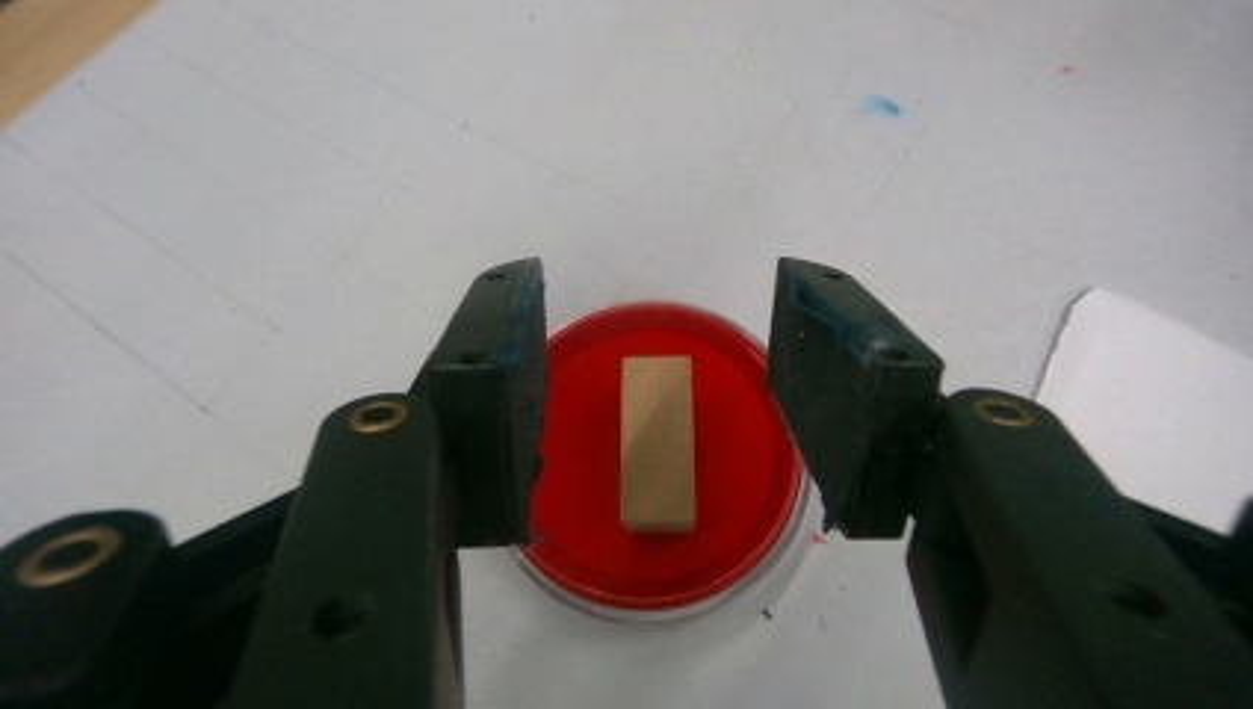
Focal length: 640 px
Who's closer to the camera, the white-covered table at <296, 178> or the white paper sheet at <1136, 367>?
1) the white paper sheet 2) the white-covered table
1
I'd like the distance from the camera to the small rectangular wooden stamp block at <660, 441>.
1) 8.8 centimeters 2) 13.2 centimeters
2
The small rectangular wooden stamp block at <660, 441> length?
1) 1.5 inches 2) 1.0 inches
1
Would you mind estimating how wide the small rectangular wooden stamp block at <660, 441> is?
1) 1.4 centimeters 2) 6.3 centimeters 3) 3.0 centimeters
1
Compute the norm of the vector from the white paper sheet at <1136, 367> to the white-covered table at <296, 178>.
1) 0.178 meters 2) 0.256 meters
2
